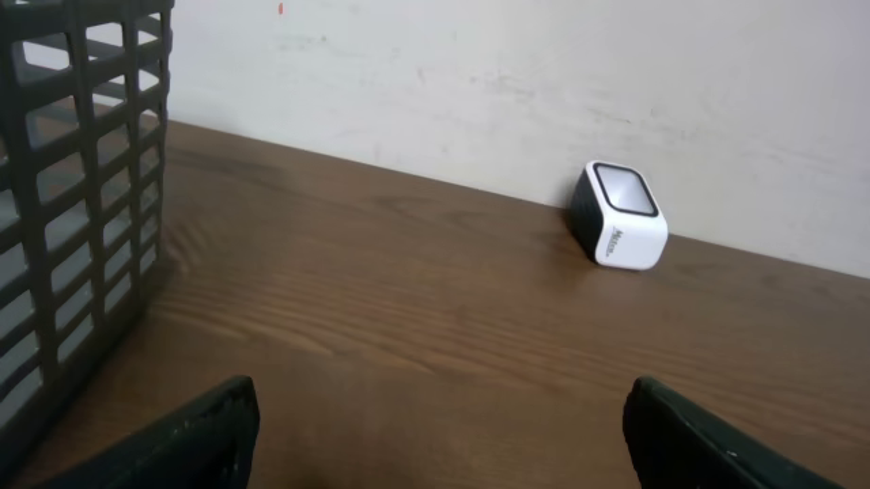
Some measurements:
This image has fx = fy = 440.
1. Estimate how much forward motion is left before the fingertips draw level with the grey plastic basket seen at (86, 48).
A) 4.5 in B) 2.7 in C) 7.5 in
A
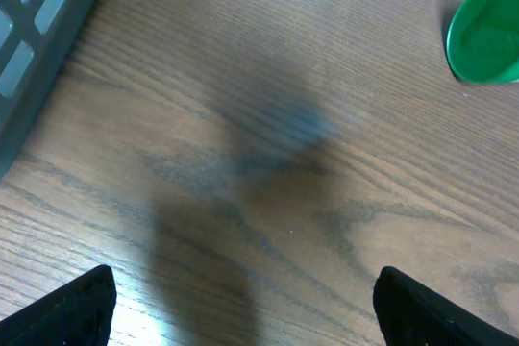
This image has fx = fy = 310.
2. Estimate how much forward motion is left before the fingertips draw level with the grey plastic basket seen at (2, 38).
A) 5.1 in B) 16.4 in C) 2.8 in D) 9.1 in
C
